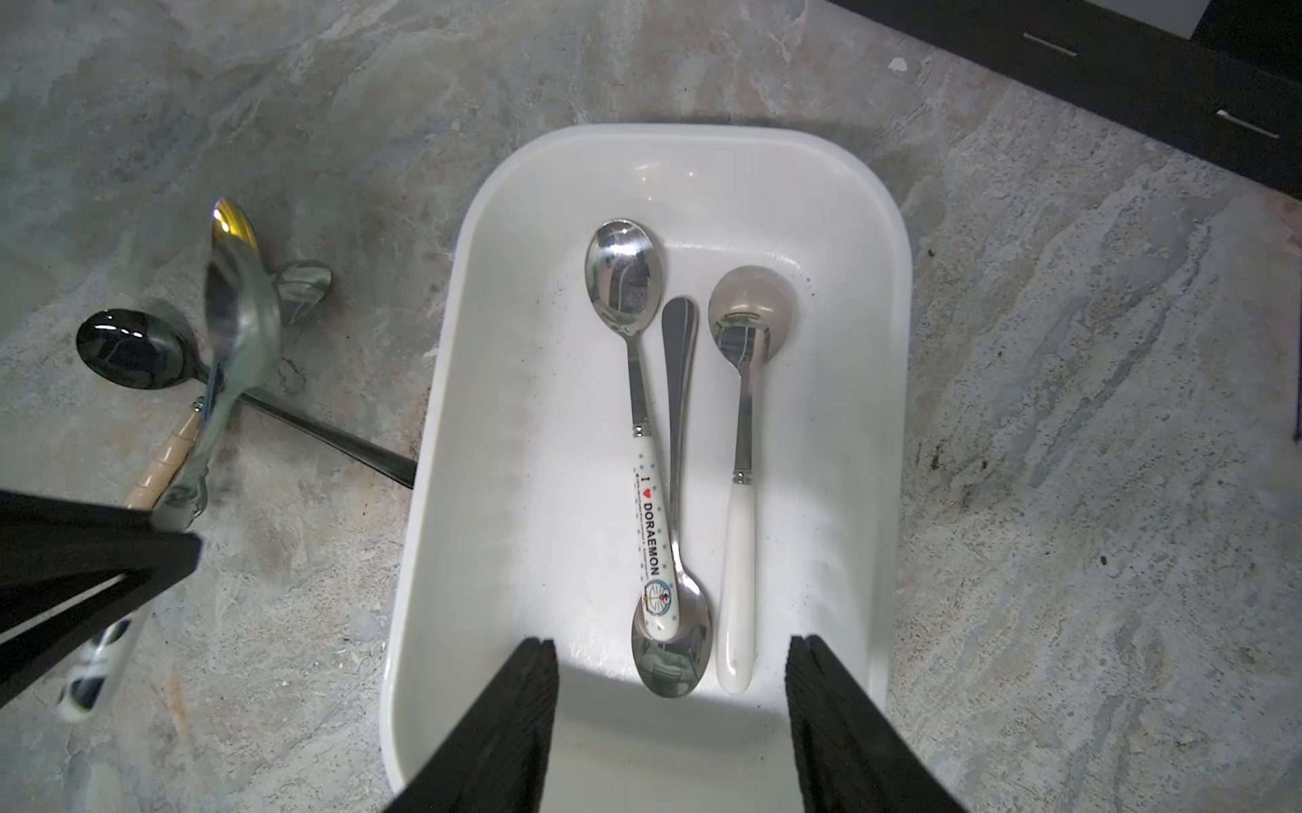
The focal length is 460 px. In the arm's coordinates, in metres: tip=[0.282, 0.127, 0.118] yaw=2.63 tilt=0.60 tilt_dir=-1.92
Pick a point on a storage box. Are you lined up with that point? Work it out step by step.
Storage box: pixel (436, 493)
Spot straight below the gripper: (689, 554)
Offset right in the picture ≈ -0.091 m
Offset up in the picture ≈ 0.027 m
Picture right, in the arm's axes = (cos(yaw), sin(yaw)) = (cos(2.63), sin(2.63)) = (-0.872, 0.490)
Picture up, in the arm's axes = (-sin(yaw), cos(yaw)) = (-0.490, -0.872)
Move = offset right × picture right + offset up × picture up = -0.091 × (-0.872, 0.490) + 0.027 × (-0.490, -0.872) = (0.066, -0.068) m
Target = tip + move = (0.282, 0.127) + (0.066, -0.068) = (0.348, 0.059) m
Distance to move = √(0.066² + (-0.068)²) = 0.095 m
Lined up (within 0.02 m)? 0.095 ≥ 0.02, so no
